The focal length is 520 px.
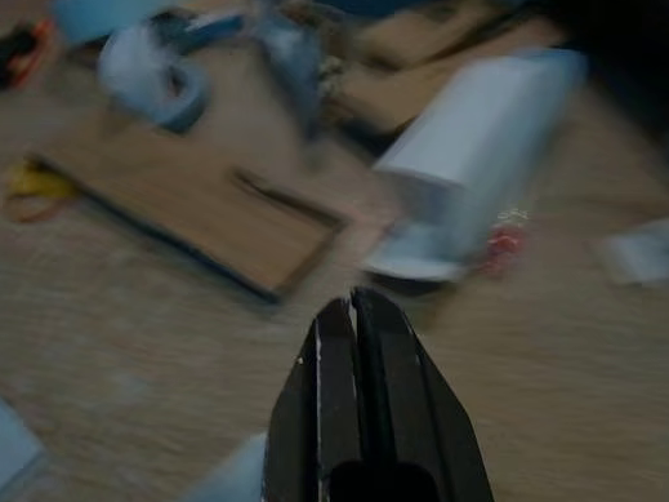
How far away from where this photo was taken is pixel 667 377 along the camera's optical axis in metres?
0.141

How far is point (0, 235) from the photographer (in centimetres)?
20.5

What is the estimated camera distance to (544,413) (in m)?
0.137

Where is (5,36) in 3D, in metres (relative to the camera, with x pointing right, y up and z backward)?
(-0.216, 0.140, -0.333)

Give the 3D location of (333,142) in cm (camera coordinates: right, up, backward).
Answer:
(-0.1, 4.6, -22.7)

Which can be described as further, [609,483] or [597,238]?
[597,238]

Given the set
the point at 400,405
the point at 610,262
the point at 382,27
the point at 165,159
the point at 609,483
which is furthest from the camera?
the point at 382,27

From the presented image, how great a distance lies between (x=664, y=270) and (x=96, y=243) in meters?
0.193

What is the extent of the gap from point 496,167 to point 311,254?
68 millimetres

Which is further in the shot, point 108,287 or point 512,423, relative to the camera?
point 108,287

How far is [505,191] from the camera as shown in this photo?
0.595 feet

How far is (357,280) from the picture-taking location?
0.568 feet

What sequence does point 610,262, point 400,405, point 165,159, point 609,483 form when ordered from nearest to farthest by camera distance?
point 400,405, point 609,483, point 610,262, point 165,159

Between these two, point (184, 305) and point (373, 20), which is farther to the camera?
point (373, 20)

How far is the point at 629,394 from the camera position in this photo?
139 millimetres

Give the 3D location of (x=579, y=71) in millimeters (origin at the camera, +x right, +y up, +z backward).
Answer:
(110, 81, -241)

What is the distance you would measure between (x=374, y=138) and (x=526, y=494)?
148 millimetres

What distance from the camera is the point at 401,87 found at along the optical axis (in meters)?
0.229

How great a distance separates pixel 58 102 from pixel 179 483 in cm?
23.0

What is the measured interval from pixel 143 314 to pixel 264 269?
0.042 meters

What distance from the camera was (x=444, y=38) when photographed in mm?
266

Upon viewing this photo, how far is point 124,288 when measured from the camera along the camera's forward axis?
7.06 inches
